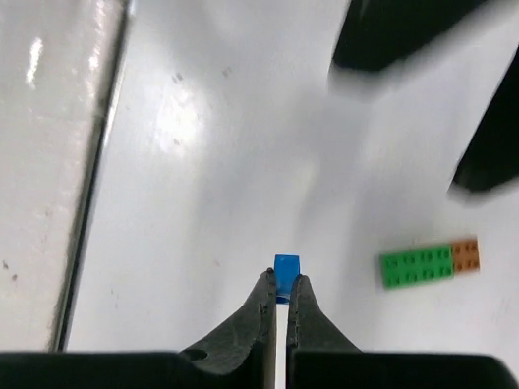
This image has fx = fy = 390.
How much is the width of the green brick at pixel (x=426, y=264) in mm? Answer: 30 mm
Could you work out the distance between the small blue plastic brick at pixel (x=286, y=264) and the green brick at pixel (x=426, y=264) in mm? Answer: 230 mm
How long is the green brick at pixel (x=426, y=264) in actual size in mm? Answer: 67 mm
